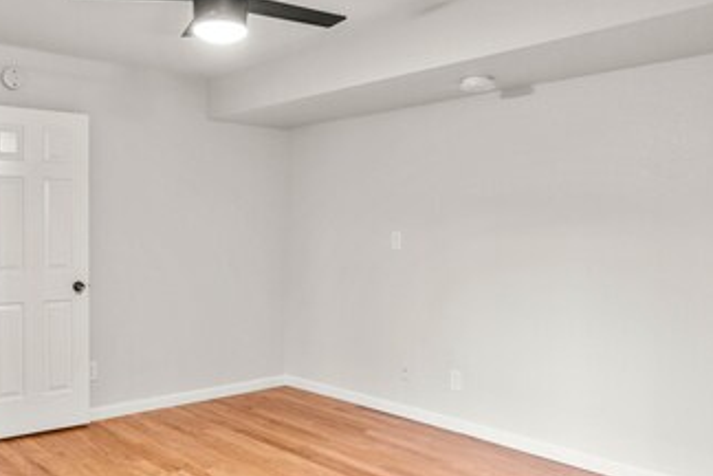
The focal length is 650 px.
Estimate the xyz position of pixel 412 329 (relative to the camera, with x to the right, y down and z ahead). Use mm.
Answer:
(376, 659, 4769)

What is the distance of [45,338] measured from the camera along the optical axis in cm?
410

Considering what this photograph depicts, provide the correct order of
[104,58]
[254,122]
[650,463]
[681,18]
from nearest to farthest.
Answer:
[681,18] → [650,463] → [104,58] → [254,122]

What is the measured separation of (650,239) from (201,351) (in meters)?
3.24

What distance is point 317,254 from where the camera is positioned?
17.9 feet

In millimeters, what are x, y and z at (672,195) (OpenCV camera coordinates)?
(1612, -221, 3606)

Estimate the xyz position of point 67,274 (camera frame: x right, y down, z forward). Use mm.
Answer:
(-1963, 245, 4201)

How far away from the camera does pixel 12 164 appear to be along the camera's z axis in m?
3.96

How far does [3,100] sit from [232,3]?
7.79 ft

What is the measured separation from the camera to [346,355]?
5226 mm

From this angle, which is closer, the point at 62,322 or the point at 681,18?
the point at 681,18

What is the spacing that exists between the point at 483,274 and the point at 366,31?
1707 millimetres

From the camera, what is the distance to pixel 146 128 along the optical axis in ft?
15.5

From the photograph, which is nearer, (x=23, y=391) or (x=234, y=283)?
(x=23, y=391)

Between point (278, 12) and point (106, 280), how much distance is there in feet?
8.64

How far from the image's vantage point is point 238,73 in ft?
15.7

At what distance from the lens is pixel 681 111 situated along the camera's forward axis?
356 cm

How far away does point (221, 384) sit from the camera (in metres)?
5.20

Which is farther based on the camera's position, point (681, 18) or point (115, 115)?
point (115, 115)

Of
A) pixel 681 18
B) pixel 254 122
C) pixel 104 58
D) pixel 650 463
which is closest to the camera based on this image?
pixel 681 18

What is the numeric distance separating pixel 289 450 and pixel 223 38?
2.49m

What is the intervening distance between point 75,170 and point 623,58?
334cm

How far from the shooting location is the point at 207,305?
512 centimetres
